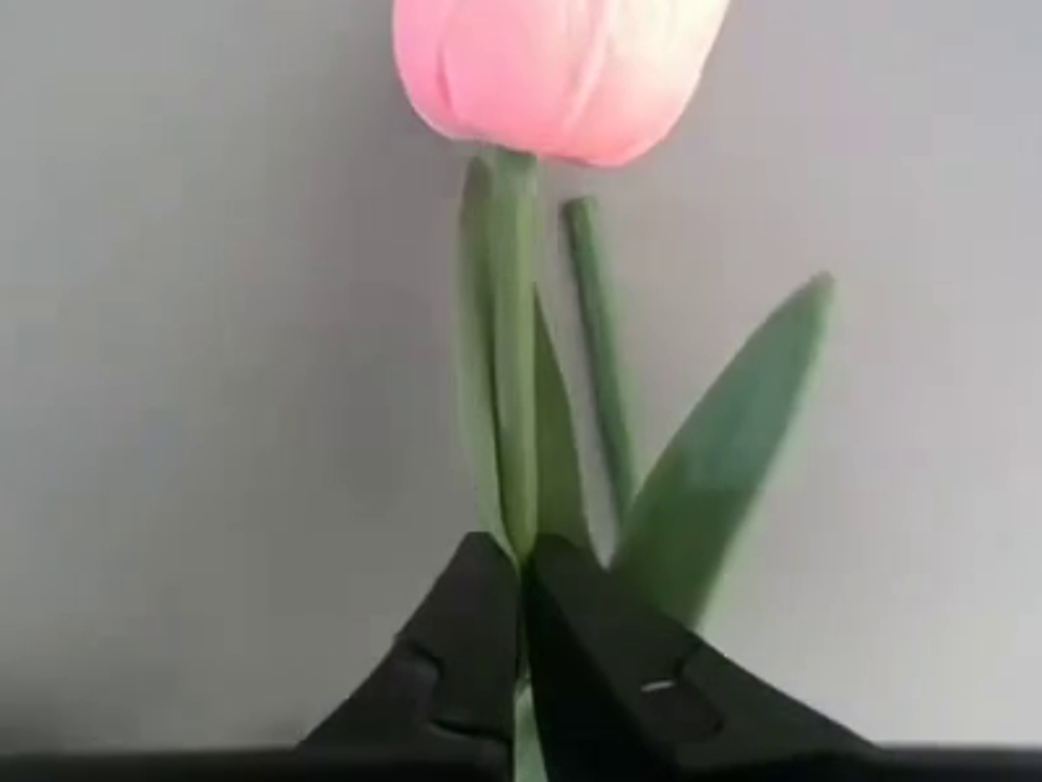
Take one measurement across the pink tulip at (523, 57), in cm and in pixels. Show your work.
Actual span ≈ 3.4 cm
Endpoints: (397, 57), (704, 57)
Apparent span = 704 - 397 = 307 px
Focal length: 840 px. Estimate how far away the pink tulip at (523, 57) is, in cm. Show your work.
Depth = focal length · actual span / apparent span = 840 · 3.4 / 307 = 9.3 cm
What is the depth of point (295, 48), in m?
0.125
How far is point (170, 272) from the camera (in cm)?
12.9
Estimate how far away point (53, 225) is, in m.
0.127
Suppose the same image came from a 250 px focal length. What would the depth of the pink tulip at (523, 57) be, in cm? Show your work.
Depth = focal length · actual span / apparent span = 250 · 3.4 / 307 = 2.8 cm
